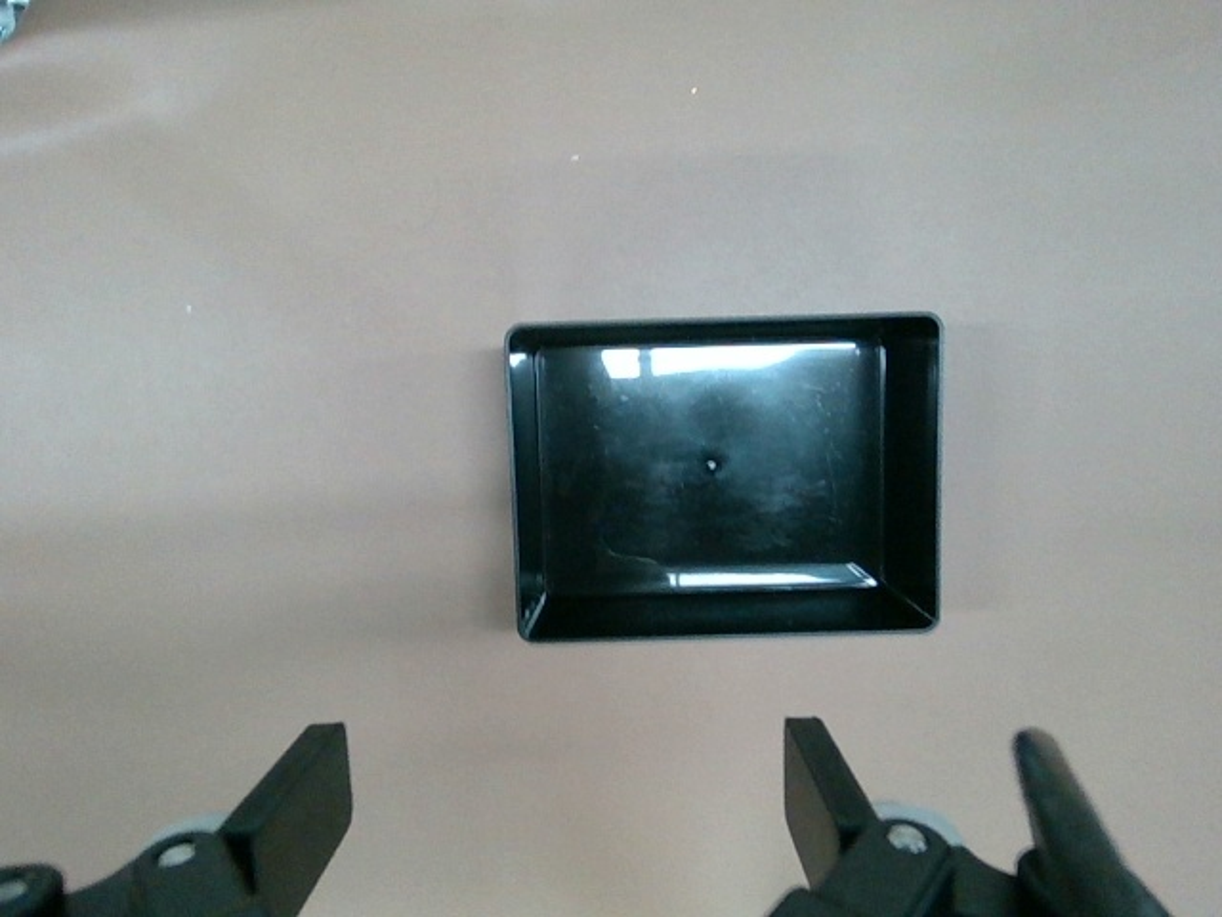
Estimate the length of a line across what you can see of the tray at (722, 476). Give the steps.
True size ≈ 33.5 cm
Edge pixels: (513, 483), (937, 471)
Apparent size = √((937 − 513)² + (483 − 471)²) = 424 px
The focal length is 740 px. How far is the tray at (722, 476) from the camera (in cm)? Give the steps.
Depth = focal length × true size ÷ apparent size = 740 × 33.5 ÷ 424 = 58.5 cm
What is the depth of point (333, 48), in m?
0.620
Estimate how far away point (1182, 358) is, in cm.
62.8
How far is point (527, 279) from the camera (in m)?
0.636
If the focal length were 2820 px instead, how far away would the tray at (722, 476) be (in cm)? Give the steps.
Depth = focal length × true size ÷ apparent size = 2820 × 33.5 ÷ 424 = 222.8 cm
